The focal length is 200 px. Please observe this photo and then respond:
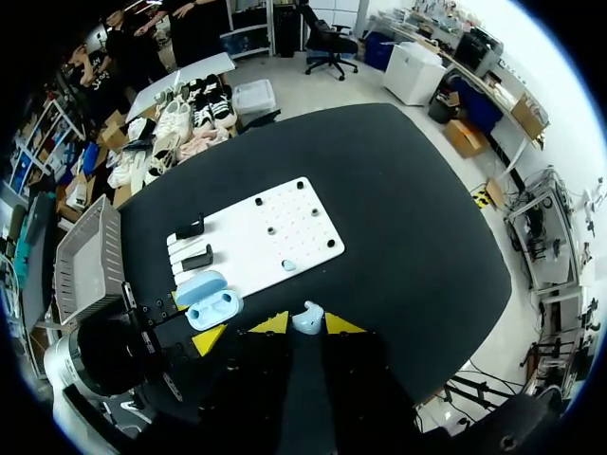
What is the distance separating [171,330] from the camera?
27.5 cm

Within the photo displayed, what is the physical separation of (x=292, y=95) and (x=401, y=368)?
6.923ft

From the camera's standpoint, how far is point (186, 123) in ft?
2.244

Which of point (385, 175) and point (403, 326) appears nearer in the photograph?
point (403, 326)

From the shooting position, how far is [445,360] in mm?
271

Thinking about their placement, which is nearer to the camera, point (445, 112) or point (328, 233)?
point (328, 233)

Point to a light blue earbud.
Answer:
(305, 316)

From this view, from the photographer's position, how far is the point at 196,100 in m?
0.711

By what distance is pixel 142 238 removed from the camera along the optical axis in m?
0.326

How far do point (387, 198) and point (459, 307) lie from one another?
0.276 meters

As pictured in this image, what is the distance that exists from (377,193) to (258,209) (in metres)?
0.227

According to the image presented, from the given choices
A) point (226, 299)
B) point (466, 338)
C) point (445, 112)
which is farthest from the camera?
point (445, 112)

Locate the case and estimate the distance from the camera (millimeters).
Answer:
(211, 301), 143 millimeters

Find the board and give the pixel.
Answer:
(257,228)

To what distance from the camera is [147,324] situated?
5.24 inches

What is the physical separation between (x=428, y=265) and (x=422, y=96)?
2.181 meters

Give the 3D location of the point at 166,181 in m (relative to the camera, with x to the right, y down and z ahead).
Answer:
(-0.330, -0.132, 0.370)

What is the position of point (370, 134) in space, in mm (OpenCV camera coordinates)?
(153, -254, 425)

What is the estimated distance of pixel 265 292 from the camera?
0.307m

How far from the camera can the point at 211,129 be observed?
71.3cm
